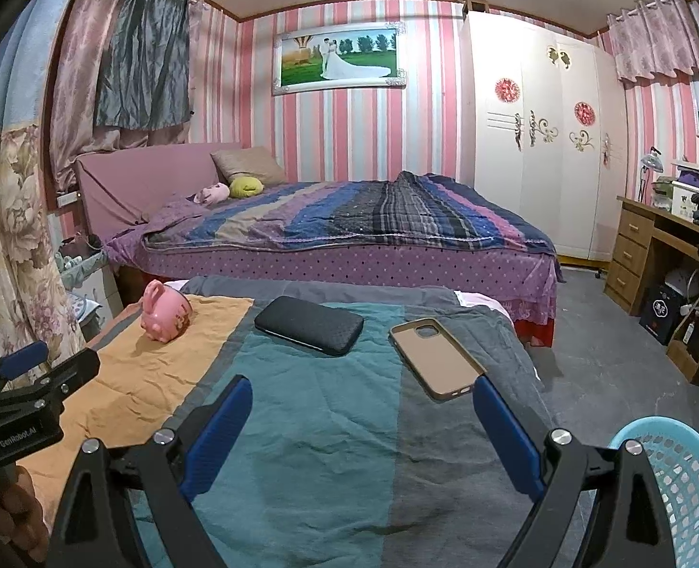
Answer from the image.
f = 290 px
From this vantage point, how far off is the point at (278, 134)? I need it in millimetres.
Roughly 2708 millimetres.
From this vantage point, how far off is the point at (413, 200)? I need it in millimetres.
Roughly 1389 millimetres.
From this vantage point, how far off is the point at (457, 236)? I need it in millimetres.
Roughly 917 millimetres.
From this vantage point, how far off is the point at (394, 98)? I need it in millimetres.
Roughly 2386 millimetres.
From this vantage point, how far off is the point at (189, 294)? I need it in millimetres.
Roughly 522 millimetres.
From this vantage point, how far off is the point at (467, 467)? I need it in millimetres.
Roughly 209 millimetres.
